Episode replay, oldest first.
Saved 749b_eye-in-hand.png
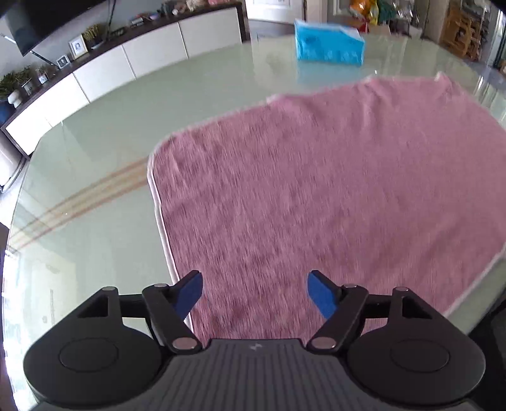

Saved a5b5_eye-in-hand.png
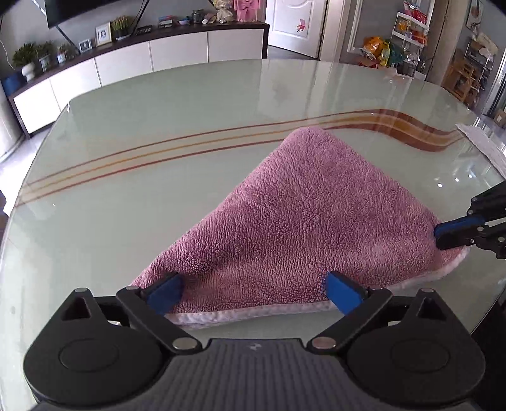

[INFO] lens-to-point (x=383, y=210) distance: 6 in
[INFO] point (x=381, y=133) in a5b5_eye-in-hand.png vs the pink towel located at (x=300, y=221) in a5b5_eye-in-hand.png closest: the pink towel located at (x=300, y=221) in a5b5_eye-in-hand.png
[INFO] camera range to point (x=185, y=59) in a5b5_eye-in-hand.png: 47 in
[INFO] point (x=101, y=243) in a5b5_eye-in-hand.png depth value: 7 in
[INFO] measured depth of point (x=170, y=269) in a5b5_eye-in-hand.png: 5 in
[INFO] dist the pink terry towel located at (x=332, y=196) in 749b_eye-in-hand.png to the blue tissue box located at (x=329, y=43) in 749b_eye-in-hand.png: 12 in
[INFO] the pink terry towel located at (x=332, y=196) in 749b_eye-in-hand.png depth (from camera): 8 in
